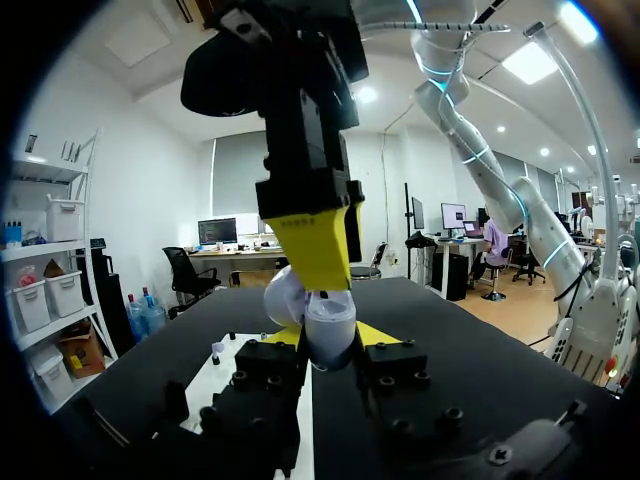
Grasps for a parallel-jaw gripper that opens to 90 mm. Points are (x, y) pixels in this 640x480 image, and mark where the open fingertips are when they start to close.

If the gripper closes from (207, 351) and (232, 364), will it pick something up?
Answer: Yes

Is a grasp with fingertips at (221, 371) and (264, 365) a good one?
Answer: No

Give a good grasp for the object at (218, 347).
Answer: [[200, 359], [239, 355]]

